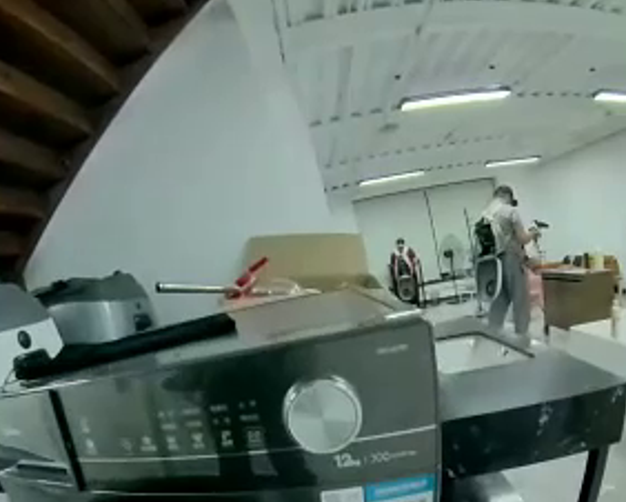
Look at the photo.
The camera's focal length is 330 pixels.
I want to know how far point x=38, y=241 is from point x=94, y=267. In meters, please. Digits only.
0.448
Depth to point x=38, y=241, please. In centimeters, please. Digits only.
164.6
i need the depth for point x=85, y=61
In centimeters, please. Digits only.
138.2
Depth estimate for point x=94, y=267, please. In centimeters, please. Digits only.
167.3
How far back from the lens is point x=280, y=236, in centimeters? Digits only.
182.4
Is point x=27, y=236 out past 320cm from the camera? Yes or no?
No
